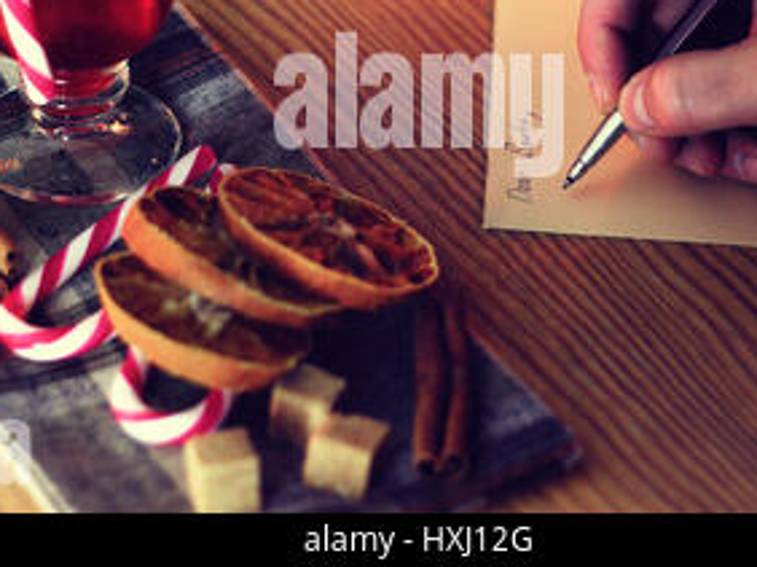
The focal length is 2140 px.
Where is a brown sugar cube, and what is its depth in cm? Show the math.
Position in the image: (344, 455)
Endpoints: (318, 487), (369, 417)
Size in the image = √((369 - 318)² + (487 - 417)²) = 87 px
Physical size ≈ 2.3 cm
Depth = focal length · physical size / size in the image = 2140 · 2.3 / 87 = 56.6 cm
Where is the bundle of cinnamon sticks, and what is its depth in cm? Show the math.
Position in the image: (441, 388)
Endpoints: (441, 291), (441, 476)
Size in the image = 476 - 291 = 185 px
Physical size ≈ 5.1 cm
Depth = focal length · physical size / size in the image = 2140 · 5.1 / 185 = 59.0 cm
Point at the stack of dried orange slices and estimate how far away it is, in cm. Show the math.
Position in the image: (253, 272)
Endpoints: (103, 302), (425, 240)
Size in the image = √((425 - 103)² + (302 - 240)²) = 328 px
Physical size ≈ 9.1 cm
Depth = focal length · physical size / size in the image = 2140 · 9.1 / 328 = 59.4 cm
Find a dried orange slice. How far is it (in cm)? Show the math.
Position in the image: (326, 237)
Endpoints: (218, 189), (430, 283)
Size in the image = √((430 - 218)² + (283 - 189)²) = 232 px
Physical size ≈ 6.6 cm
Depth = focal length · physical size / size in the image = 2140 · 6.6 / 232 = 60.9 cm
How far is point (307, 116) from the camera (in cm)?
70.3
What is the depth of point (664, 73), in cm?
66.2
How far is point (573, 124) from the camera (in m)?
0.716
